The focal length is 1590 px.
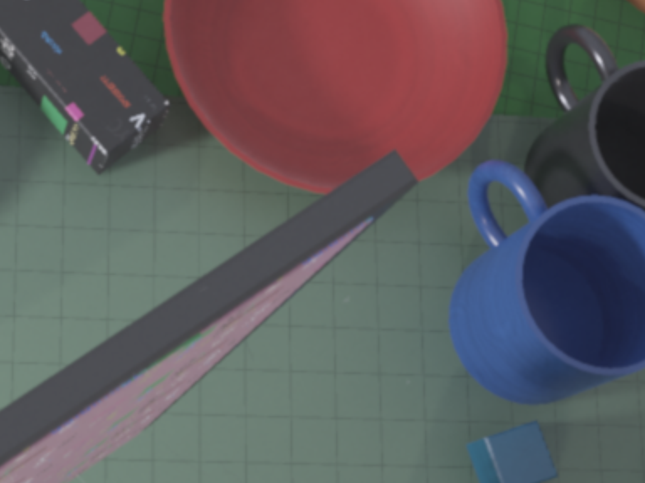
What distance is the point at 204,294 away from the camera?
0.956 ft

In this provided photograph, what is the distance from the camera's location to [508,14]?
2.857ft

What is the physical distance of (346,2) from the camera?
841 millimetres

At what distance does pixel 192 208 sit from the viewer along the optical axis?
796 mm

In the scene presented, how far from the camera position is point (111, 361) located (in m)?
0.284
